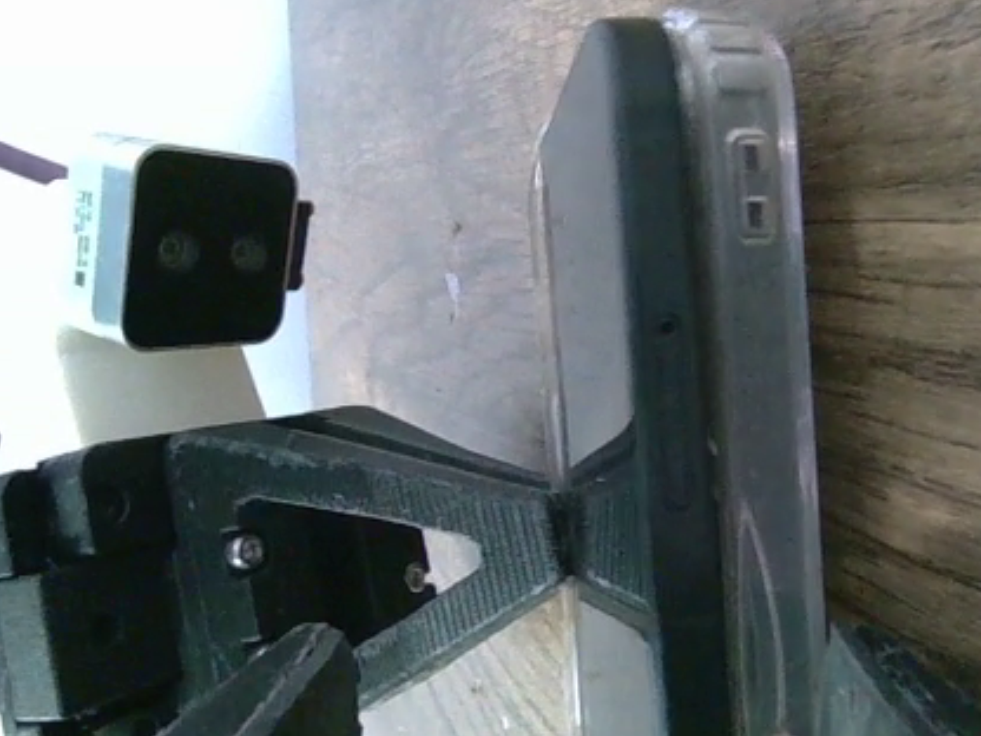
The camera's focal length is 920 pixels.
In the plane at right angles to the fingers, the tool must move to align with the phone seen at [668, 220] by 1 cm right and 4 cm up.
